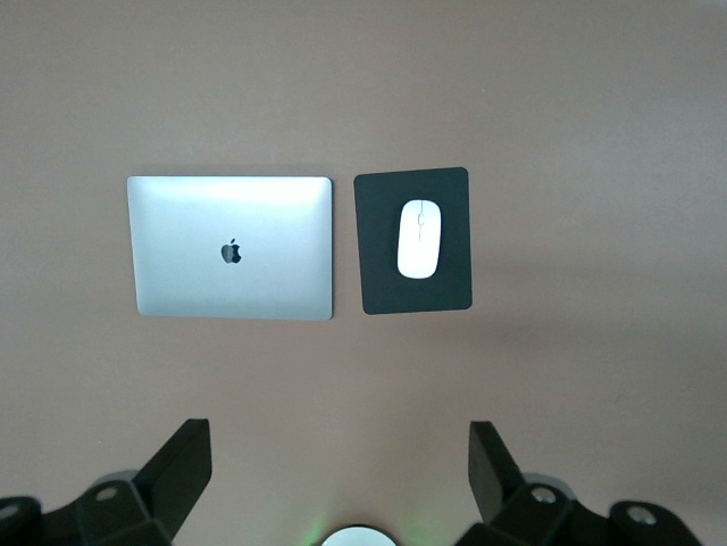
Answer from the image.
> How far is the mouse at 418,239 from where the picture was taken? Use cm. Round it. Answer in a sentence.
The mouse at 418,239 is at a depth of 63 cm.
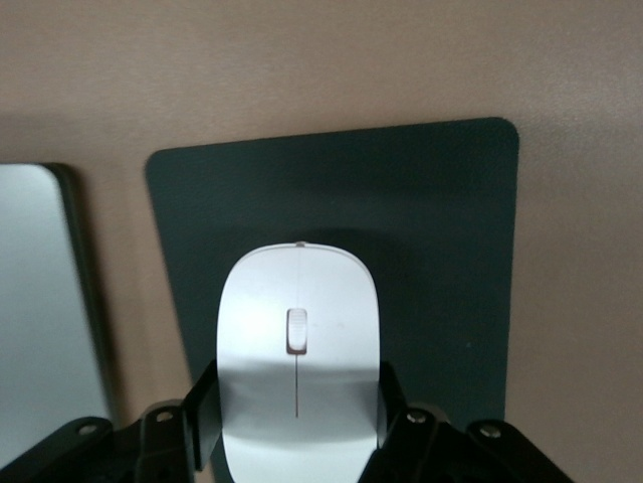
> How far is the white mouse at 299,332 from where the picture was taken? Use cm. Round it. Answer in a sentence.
The white mouse at 299,332 is at a depth of 13 cm.
